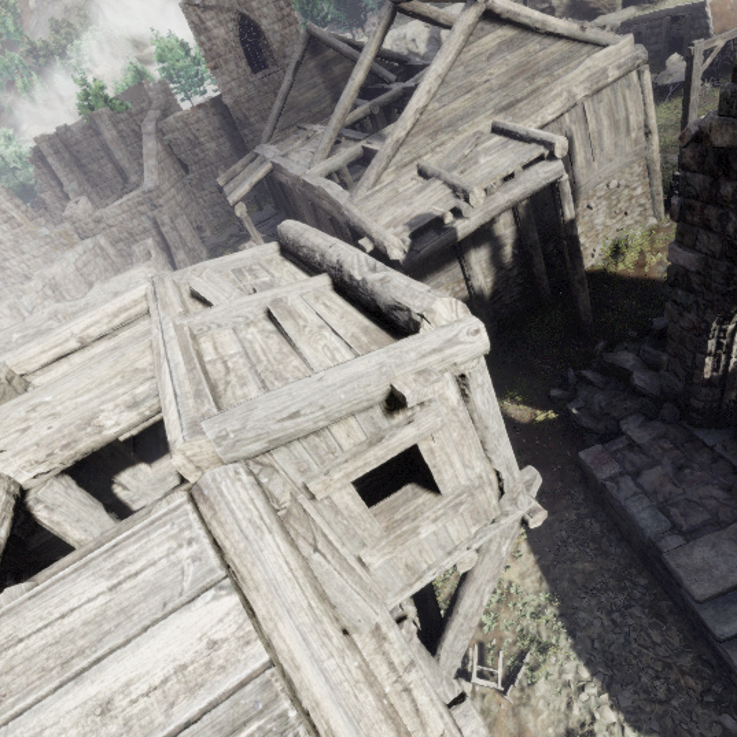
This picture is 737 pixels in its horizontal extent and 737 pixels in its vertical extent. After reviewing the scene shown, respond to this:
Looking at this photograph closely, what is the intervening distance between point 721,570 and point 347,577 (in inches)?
267

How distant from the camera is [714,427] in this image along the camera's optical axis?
884 cm

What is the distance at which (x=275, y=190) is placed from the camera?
69.9ft

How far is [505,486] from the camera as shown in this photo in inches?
191

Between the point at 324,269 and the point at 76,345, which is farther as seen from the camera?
the point at 76,345

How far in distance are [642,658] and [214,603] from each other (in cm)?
847

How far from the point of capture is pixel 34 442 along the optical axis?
4798 mm

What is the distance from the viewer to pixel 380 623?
456 cm

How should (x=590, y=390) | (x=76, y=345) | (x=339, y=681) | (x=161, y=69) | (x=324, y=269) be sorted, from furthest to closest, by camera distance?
(x=161, y=69) → (x=590, y=390) → (x=76, y=345) → (x=324, y=269) → (x=339, y=681)

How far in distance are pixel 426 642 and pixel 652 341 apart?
31.5 feet

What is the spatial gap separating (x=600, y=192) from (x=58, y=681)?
15970 mm

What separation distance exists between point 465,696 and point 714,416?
26.3 feet

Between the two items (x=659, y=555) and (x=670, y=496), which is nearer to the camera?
(x=659, y=555)

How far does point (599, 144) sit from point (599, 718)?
45.5 feet

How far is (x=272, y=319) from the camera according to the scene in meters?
5.04

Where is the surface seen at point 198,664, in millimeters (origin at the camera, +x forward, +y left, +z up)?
(2530, 984, -1725)

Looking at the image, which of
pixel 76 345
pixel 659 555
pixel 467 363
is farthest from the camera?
pixel 659 555

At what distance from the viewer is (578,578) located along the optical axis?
28.8 feet

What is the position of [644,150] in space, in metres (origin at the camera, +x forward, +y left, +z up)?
(13.38, -8.47, 6.66)

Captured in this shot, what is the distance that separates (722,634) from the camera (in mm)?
6509

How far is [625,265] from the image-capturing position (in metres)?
14.0

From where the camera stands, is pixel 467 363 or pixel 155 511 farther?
pixel 467 363

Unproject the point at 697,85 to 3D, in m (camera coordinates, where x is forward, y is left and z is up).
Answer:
(12.92, -9.76, 8.34)
